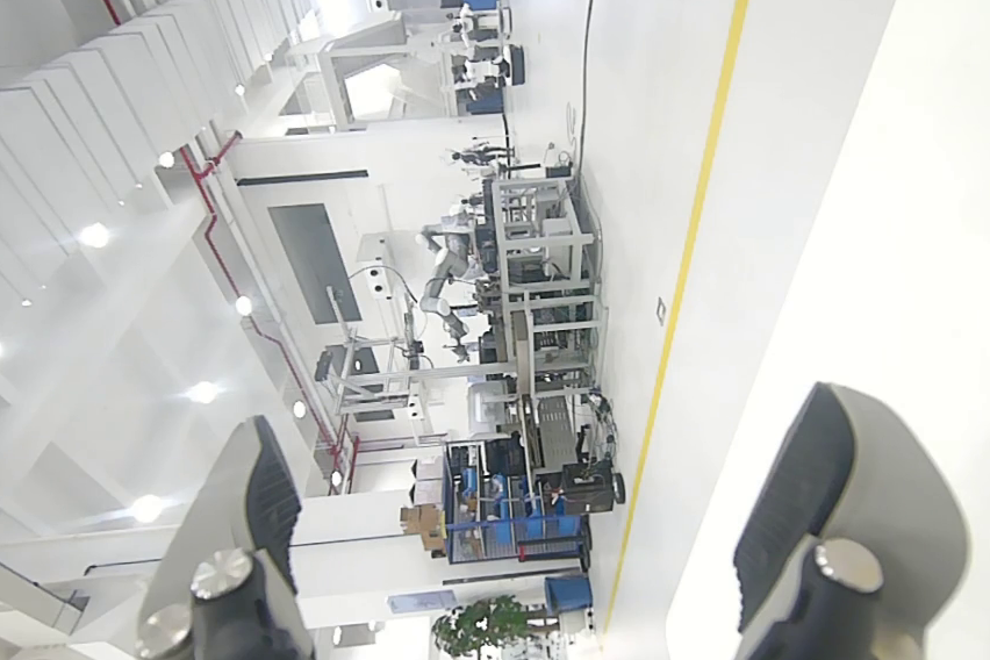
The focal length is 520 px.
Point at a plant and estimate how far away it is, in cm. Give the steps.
Pixel: (495, 619)
Edge pixels: (433, 640), (525, 610)
Size in pixels = sqrt((525 - 433)**2 + (640 - 610)**2) = 97 px
Physical size ~ 114.7 cm
Depth = focal length * physical size / size in pixels = 520 * 114.7 / 97 = 614.9 cm
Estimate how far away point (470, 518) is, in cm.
557.0
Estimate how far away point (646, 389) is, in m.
3.22
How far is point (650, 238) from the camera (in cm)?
286.3
